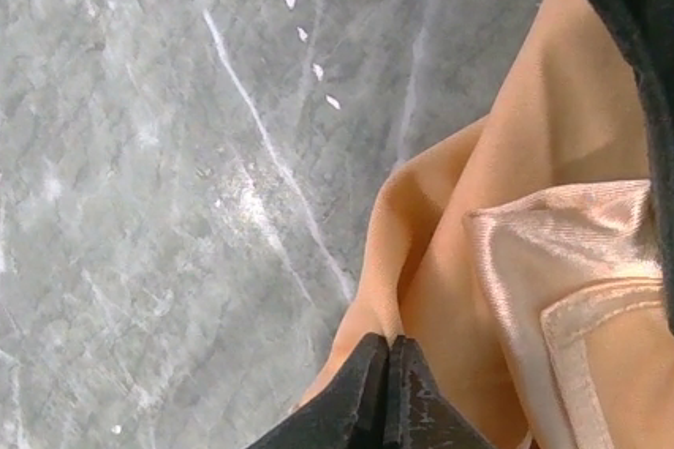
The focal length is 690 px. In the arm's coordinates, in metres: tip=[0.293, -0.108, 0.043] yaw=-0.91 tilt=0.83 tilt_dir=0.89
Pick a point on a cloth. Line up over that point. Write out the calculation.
Cloth: at (513, 255)
Spot straight below the gripper: (427, 324)
Error right in the picture ~ 0.025 m
Error up in the picture ~ 0.020 m
Picture right, in the arm's axes = (cos(yaw), sin(yaw)) = (cos(-0.91), sin(-0.91)) = (0.614, -0.790)
Picture up, in the arm's axes = (-sin(yaw), cos(yaw)) = (0.790, 0.614)
Move = error right * picture right + error up * picture up = 0.025 * (0.614, -0.790) + 0.020 * (0.790, 0.614) = (0.031, -0.007) m
Target = tip + move = (0.293, -0.108) + (0.031, -0.007) = (0.324, -0.115) m
Distance to move = sqrt(0.031**2 + (-0.007)**2) = 0.032 m
Lined up before moving (within 0.02 m)? 0.032 >= 0.02, so no
